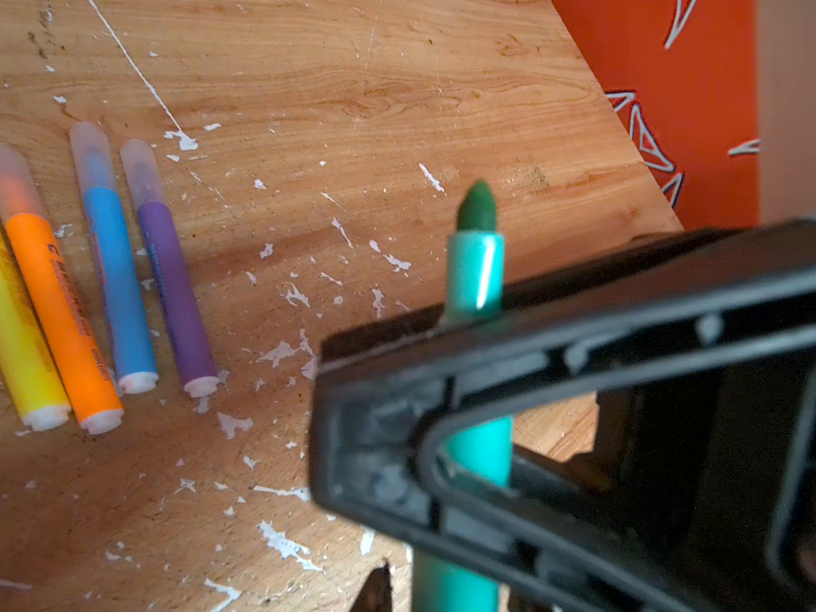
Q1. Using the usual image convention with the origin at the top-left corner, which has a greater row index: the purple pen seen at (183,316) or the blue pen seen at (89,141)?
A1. the purple pen

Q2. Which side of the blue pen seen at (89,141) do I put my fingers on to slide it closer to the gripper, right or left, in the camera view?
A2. left

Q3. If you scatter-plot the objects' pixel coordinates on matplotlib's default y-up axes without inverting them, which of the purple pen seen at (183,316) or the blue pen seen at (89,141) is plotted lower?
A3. the blue pen

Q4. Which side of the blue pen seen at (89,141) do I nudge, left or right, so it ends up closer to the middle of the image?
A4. left

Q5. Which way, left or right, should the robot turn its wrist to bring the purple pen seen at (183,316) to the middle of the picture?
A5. left

